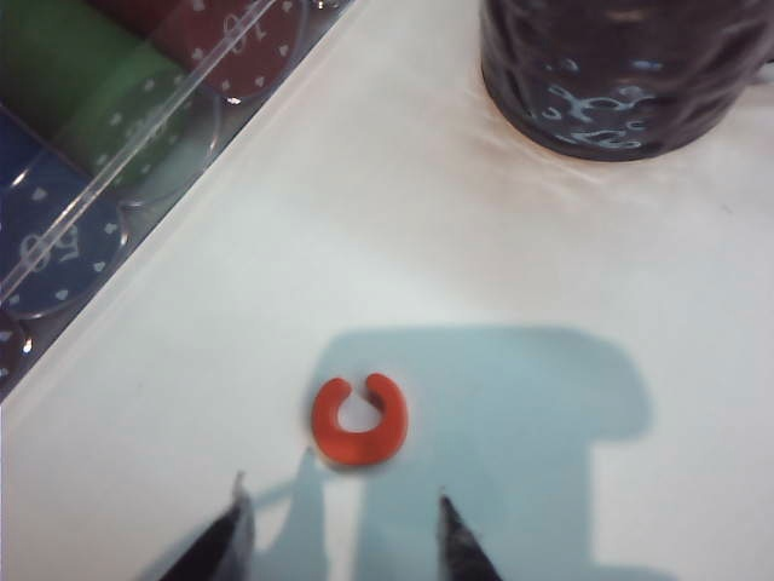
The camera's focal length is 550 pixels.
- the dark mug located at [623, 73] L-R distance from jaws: right 56 millimeters
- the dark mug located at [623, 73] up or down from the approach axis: up
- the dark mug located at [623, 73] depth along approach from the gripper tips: 61 millimeters
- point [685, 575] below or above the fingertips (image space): below
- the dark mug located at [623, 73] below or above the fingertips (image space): above
